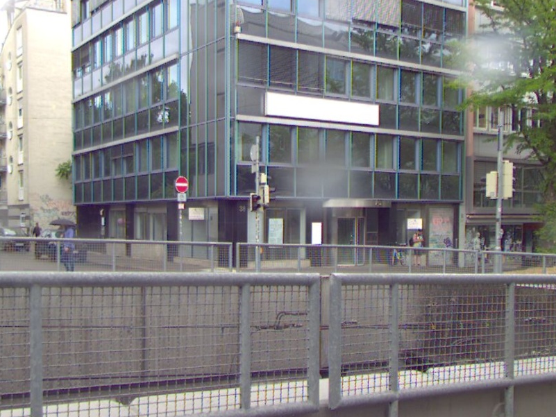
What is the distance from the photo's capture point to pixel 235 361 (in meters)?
12.8

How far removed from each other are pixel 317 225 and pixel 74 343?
67.8 ft

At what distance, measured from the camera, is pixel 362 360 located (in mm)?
14879

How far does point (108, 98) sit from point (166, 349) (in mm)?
27022

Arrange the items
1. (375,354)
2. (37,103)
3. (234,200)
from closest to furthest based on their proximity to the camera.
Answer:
1. (375,354)
2. (234,200)
3. (37,103)

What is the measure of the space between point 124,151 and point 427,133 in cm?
1536

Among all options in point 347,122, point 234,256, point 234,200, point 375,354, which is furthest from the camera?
point 347,122

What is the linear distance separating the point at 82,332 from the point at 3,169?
4996 cm

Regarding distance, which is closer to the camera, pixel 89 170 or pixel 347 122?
pixel 347 122

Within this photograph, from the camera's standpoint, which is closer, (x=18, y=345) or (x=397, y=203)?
(x=18, y=345)

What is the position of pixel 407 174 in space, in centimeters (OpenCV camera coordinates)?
(607, -154, 3382)

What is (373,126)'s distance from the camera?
32318 mm

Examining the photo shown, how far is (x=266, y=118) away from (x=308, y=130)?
9.21 feet

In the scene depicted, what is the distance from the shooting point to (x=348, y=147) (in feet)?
128

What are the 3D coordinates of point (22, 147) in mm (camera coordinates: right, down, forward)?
(-19882, -4605, 51489)

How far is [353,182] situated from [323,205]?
67.0 inches

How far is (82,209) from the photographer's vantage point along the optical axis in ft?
137

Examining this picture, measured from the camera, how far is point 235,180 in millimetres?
27503

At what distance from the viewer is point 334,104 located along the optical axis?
30.8 m

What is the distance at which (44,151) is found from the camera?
170 feet

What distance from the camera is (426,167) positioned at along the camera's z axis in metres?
34.9

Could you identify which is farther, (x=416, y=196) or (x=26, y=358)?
(x=416, y=196)

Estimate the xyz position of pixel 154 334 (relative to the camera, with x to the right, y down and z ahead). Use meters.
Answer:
(-2.16, 2.11, 11.71)
